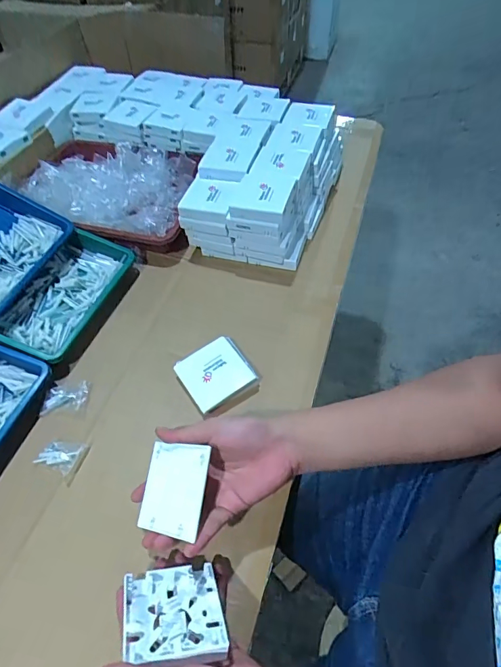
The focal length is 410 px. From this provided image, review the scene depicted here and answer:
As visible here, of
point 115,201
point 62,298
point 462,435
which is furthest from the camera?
point 115,201

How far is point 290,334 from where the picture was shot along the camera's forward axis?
65.5 cm

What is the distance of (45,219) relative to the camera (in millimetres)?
661

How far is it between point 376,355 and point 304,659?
0.901m

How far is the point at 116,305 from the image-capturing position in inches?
25.31

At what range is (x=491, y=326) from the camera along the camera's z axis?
1638 millimetres

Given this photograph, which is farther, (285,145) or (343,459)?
(285,145)

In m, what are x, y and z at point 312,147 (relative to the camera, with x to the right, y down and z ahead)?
(0.103, -0.308, 0.676)

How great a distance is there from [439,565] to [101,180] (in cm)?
73.7

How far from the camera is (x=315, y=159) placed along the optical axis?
0.681m

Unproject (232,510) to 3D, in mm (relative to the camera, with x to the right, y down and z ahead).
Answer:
(-18, 173, 399)

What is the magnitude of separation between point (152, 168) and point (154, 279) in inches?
9.07

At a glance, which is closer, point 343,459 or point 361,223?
point 343,459

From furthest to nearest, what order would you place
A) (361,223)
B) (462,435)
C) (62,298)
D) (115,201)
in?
(361,223) → (115,201) → (62,298) → (462,435)

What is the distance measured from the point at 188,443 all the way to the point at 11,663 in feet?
0.887

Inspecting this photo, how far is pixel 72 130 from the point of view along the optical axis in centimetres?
81.7

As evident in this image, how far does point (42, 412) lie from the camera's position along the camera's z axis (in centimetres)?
54.3

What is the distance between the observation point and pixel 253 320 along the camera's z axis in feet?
2.142

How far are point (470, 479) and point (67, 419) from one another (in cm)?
48.1

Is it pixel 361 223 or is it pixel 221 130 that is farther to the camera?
pixel 361 223

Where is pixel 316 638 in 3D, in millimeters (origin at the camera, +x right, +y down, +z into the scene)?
(158, 730, 977)

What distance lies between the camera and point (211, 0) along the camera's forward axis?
4.355 ft

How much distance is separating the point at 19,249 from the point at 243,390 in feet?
1.374
